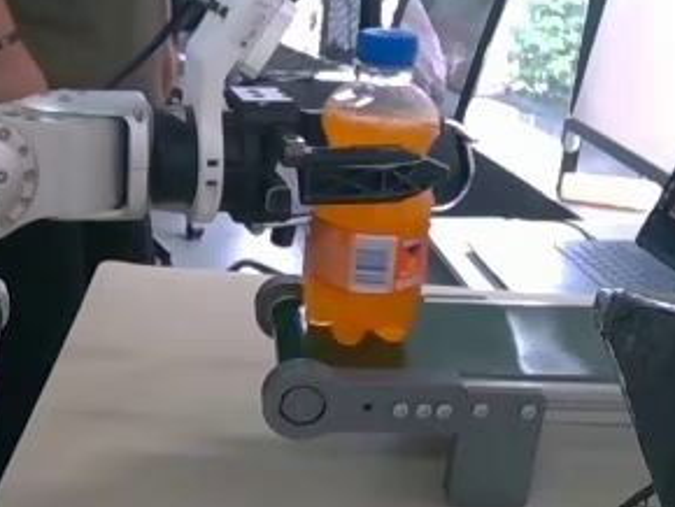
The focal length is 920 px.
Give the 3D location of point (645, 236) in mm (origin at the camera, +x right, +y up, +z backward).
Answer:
(378, 22, -1178)

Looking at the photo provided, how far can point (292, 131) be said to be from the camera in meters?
0.449

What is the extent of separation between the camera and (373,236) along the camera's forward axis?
0.446 meters

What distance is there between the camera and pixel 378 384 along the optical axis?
43.9 centimetres

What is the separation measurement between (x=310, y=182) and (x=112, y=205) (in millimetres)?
96

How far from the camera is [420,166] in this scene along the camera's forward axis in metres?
0.446

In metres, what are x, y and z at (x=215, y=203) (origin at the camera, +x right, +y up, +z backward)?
(-0.060, 0.024, -0.442)

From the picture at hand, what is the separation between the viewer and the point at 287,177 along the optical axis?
0.442 m

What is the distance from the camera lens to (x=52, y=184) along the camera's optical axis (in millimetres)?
412

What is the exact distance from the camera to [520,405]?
457 mm

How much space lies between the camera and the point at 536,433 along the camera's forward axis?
46.4 centimetres

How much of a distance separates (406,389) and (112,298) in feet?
0.945

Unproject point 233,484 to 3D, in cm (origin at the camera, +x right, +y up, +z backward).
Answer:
(-5.3, -11.7, -46.4)

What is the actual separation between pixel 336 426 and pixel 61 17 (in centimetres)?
62.7

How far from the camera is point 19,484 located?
17.08 inches
